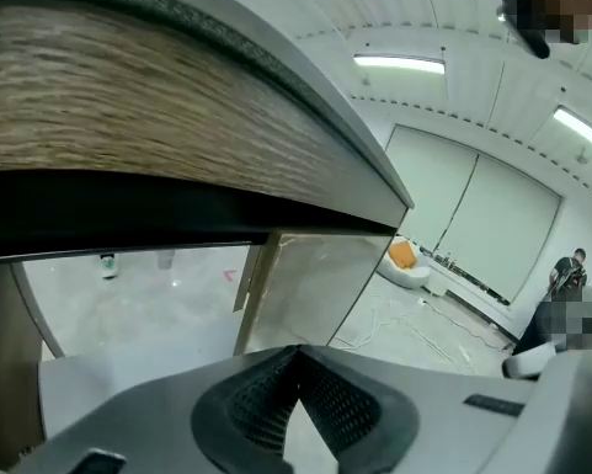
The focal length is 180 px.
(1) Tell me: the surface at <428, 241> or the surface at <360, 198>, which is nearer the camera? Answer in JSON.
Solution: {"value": "surface at <360, 198>"}
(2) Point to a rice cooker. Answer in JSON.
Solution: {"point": null}
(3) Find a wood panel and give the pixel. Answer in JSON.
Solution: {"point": [312, 287]}
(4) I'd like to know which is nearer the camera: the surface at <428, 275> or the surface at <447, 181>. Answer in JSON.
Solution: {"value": "surface at <428, 275>"}
